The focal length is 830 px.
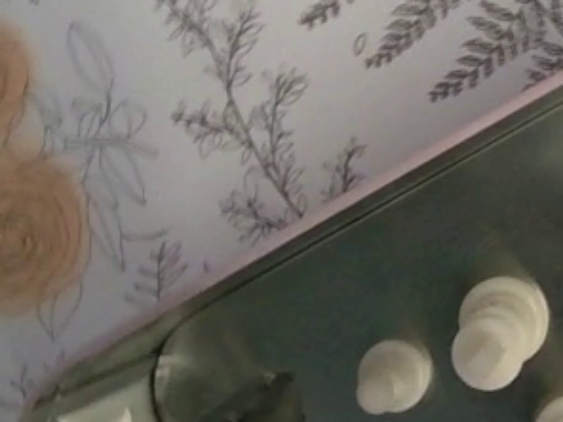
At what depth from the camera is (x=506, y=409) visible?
189 mm

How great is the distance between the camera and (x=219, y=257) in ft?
0.706

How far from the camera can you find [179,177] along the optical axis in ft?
0.715

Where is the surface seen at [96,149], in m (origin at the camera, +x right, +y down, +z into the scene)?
(-0.045, -0.016, 0.225)

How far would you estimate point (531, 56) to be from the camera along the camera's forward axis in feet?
0.619

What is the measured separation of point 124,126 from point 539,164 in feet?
0.346

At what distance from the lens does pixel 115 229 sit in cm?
22.4

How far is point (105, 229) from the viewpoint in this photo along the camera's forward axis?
22.5 centimetres

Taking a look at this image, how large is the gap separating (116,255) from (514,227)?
0.100 meters

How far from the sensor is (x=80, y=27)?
0.740ft

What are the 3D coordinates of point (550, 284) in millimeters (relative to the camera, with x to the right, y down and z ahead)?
(62, 17, 184)

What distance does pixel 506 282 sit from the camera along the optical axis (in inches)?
7.24

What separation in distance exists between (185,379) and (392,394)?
57mm

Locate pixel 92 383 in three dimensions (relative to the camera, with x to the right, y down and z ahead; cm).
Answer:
(-3.6, 3.4, 18.3)

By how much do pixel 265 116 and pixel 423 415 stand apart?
81 millimetres

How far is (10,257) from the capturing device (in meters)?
0.233

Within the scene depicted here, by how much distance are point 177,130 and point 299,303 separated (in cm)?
5.4
